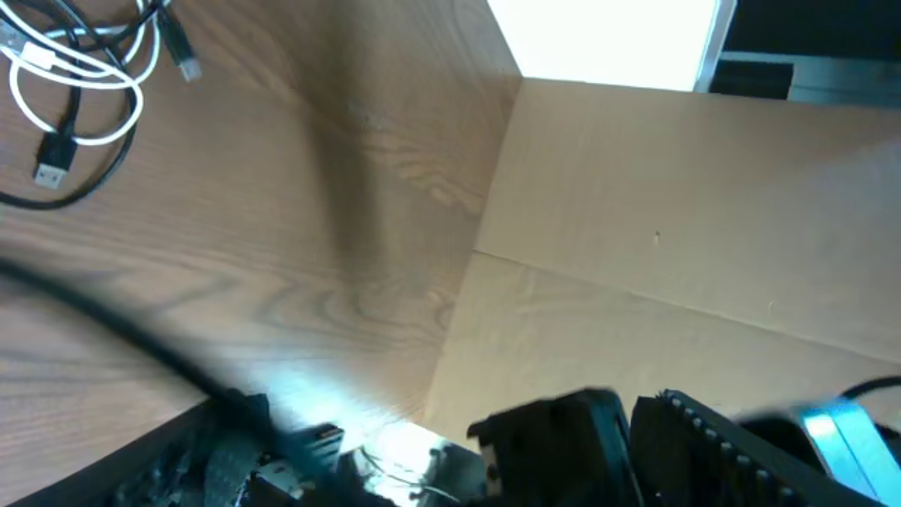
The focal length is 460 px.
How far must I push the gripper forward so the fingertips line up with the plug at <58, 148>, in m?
The fingertips would draw even with the plug at <58, 148> after a forward move of 0.22 m.
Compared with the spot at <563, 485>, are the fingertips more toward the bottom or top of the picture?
The fingertips are nearer the top of the picture than the spot at <563, 485>.
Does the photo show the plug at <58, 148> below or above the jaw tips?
In the photo, the plug at <58, 148> is above the jaw tips.
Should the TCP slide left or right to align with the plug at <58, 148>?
The side of the gripper that the plug at <58, 148> is on is the left.
